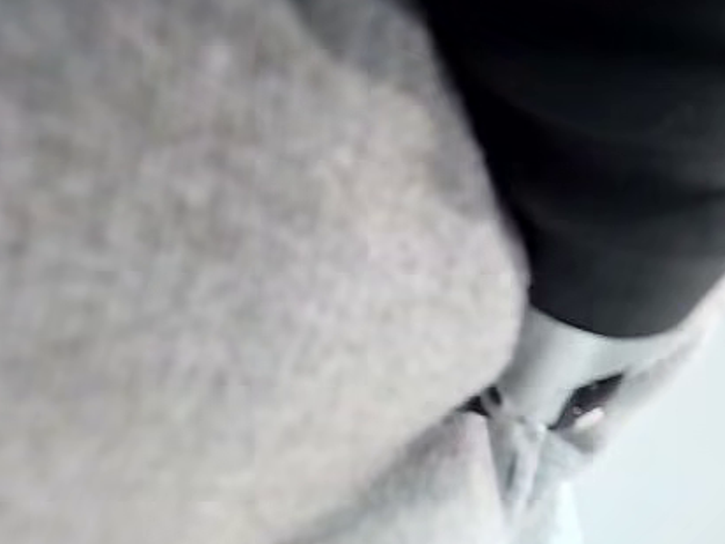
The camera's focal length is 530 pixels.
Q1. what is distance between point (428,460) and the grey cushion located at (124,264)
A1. 0.053 m

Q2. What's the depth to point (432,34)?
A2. 0.061 m

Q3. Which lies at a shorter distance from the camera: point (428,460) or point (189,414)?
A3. point (189,414)

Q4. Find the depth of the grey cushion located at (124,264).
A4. 0.053 m

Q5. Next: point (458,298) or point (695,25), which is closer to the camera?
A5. point (695,25)

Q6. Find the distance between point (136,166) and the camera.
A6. 0.053 m

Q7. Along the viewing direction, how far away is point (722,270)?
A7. 0.070 m

